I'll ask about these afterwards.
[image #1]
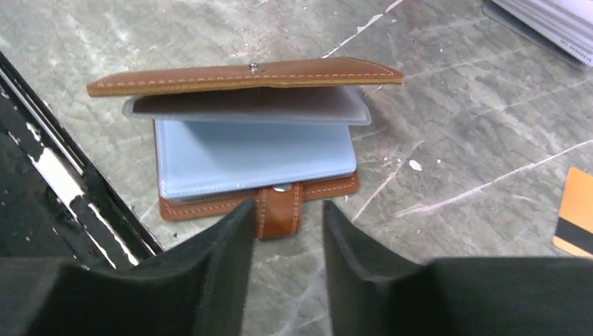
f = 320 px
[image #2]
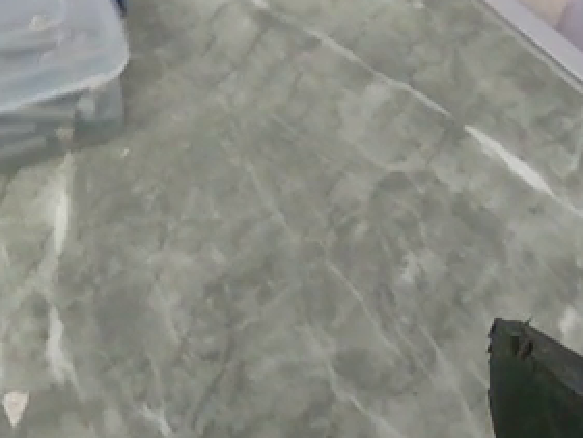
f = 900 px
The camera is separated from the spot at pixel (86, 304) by 24.1 centimetres.
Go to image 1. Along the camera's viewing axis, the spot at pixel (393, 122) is 18.8 centimetres out.
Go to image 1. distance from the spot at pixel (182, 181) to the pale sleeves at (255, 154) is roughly 3.6 centimetres
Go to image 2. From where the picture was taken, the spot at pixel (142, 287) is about 24.5 centimetres away.
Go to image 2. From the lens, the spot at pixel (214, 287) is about 24.7 centimetres away.
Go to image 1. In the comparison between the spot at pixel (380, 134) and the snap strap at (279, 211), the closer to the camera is the snap strap at (279, 211).
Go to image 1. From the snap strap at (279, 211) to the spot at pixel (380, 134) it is 7.6 centimetres.
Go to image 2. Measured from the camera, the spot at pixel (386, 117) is 28.2 centimetres away.
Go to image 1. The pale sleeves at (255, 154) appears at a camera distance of 15.7 centimetres.
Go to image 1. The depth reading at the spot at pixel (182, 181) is 14.8 centimetres.
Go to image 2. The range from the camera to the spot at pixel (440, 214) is 26.5 centimetres.
